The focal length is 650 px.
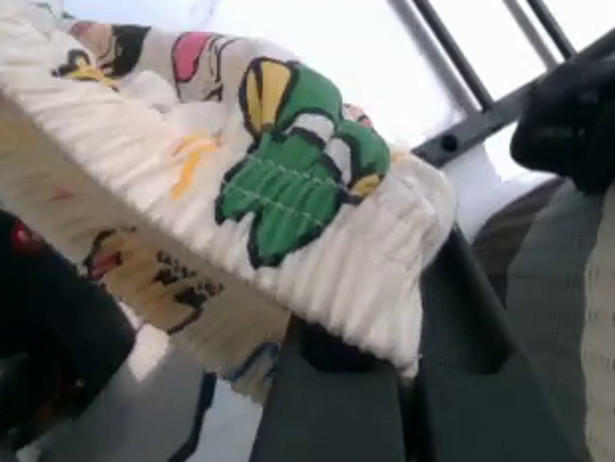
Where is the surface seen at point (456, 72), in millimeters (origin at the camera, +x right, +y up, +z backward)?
(208, 221, -882)

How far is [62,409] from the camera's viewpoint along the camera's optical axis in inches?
23.92

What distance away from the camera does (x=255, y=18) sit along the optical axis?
0.85 meters

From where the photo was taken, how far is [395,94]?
870 mm

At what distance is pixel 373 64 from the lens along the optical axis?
868mm

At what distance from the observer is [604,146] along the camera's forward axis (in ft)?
1.50

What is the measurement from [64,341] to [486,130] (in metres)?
0.59

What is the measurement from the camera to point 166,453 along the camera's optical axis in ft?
2.00

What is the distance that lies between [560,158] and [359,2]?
1.544ft

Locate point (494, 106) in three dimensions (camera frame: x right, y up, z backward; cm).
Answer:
(25.7, 17.1, -87.0)

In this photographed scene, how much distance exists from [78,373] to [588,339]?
0.44 m

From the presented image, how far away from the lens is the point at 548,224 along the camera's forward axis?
60.6 centimetres

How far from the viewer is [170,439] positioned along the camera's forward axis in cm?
61.1

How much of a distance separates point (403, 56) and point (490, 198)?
9.04 inches

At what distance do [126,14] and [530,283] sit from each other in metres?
0.60

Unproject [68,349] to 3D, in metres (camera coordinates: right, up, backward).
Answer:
(-0.212, -0.105, -0.583)

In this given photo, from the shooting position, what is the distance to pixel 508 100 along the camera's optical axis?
2.874 ft

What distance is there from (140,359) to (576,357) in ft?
1.27
